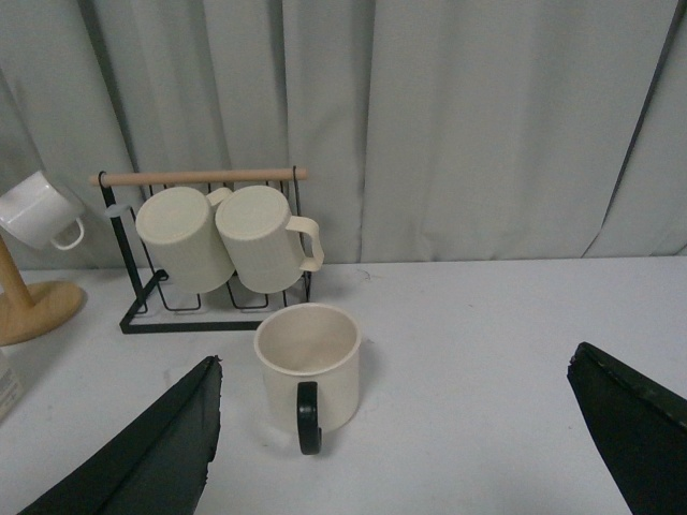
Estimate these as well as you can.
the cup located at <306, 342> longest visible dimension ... 12 cm.
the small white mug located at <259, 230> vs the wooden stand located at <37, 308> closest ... The small white mug.
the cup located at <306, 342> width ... 8 cm.
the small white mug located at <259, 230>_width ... 9 cm.
